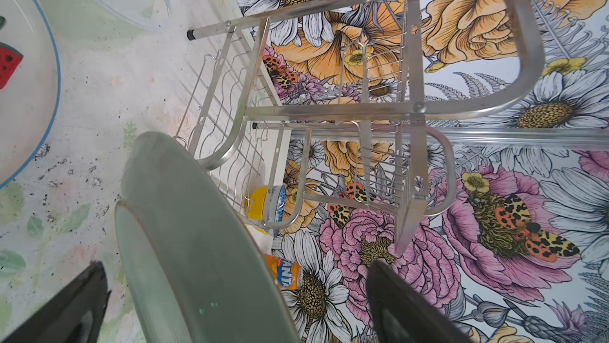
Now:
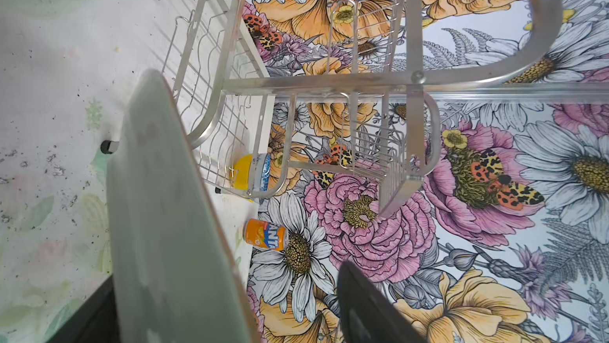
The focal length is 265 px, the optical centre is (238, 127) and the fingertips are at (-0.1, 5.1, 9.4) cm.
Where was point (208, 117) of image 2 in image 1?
[229, 142]
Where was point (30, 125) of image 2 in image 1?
[79, 139]
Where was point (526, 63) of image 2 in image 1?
[516, 96]
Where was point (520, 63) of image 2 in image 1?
[511, 96]
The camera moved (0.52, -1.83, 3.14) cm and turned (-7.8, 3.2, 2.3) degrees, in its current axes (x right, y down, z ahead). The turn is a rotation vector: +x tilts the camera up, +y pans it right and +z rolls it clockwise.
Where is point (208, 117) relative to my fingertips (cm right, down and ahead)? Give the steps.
Match in image 1: (229, 142)
Lens distortion: small, but non-square pixels can throw off triangulation
Depth: about 27.0 cm
Right of the camera = (x - centre x) * depth / focal length = (208 - 238) * 27.0 / 265 = -3.1 cm
Down from the camera = (y - centre y) * depth / focal length = (117 - 127) * 27.0 / 265 = -1.0 cm
From the fingertips = (right, down, depth) - fingertips = (-3.1, -1.0, 27.0) - (-0.1, 5.1, 9.4) = (-3.0, -6.1, 17.6) cm
If I closed now, would that point be between the fingertips? no
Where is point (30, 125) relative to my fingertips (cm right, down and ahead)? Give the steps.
Match in image 1: (79, 139)
Lens distortion: small
Without the rotation = (79, 139) rotated by (7.8, -3.2, -2.3) degrees = (58, 110)
Shift in x = 58 - 30 = 28 px
Pixels from centre = 58 - 238 = -180 px
Depth = (focal length * move right - pixels from centre * move ahead) / shift = (265 * 0.52 - (-180) * 3.14) / 28 = (137.8 - (-565.2)) / 28 = 703 / 28 = 25.1 cm
Right of the camera = (x - centre x) * depth / focal length = (30 - 238) * 25.1 / 265 = -19.7 cm
Down from the camera = (y - centre y) * depth / focal length = (125 - 127) * 25.1 / 265 = -0.2 cm
From the fingertips = (right, down, depth) - fingertips = (-19.7, -0.2, 25.1) - (-0.1, 5.1, 9.4) = (-19.6, -5.3, 15.7) cm
If I closed now, would that point be between the fingertips? no
